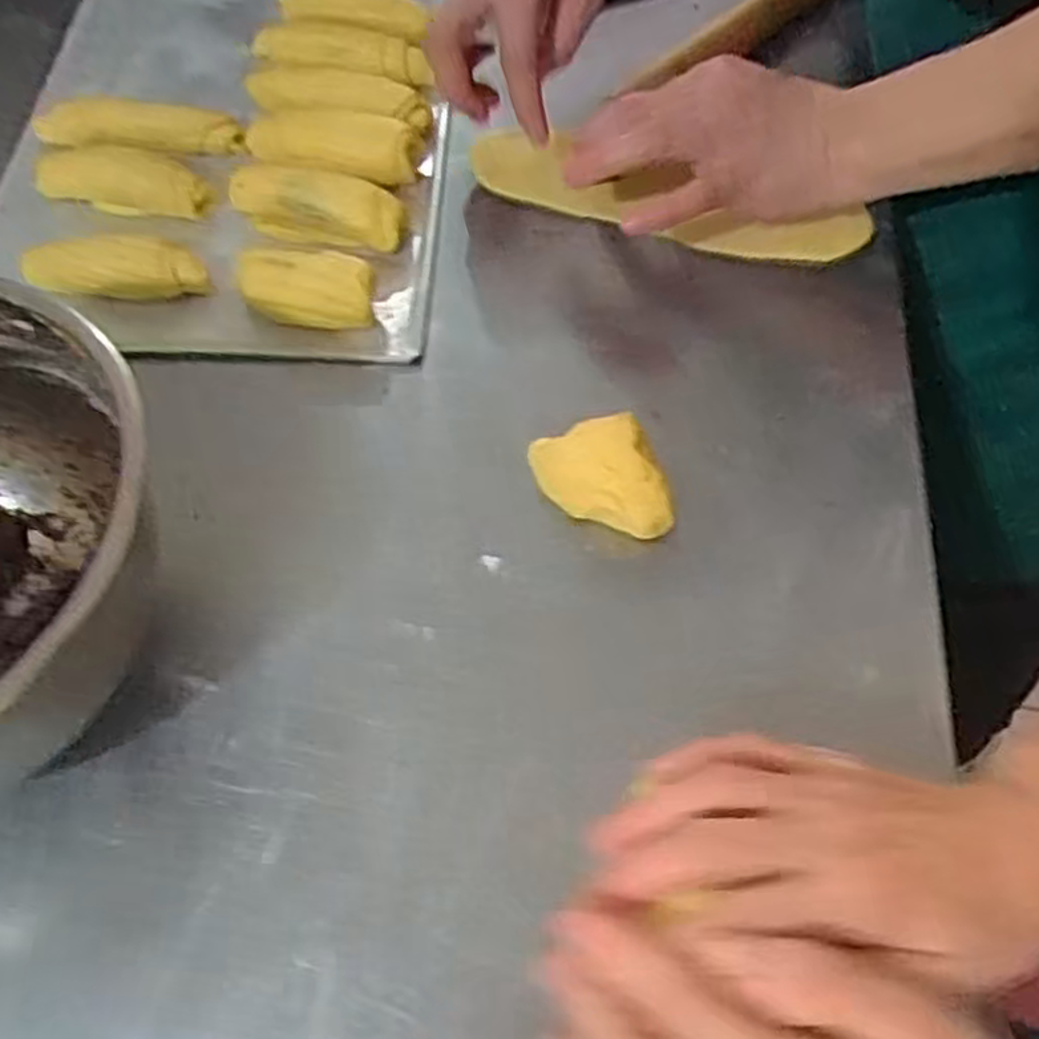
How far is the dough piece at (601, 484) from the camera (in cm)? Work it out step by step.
Edge pixels: (591, 418), (641, 541)
True span ≈ 6.2 cm
Span in pixels = √((641 − 591)² + (541 − 418)²) = 133 px
Focal length ≈ 960 px
Depth = focal length × true span ÷ span in pixels = 960 × 6.2 ÷ 133 = 44.8 cm
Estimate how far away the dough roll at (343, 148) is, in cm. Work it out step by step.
Edge pixels: (247, 128), (418, 163)
True span ≈ 9.9 cm
Span in pixels = √((418 − 247)² + (163 − 128)²) = 175 px
Depth = focal length × true span ÷ span in pixels = 960 × 9.9 ÷ 175 = 54.3 cm
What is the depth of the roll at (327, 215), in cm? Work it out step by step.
Edge pixels: (228, 194), (406, 221)
True span ≈ 9.9 cm
Span in pixels = √((406 − 228)² + (221 − 194)²) = 180 px
Depth = focal length × true span ÷ span in pixels = 960 × 9.9 ÷ 180 = 52.8 cm
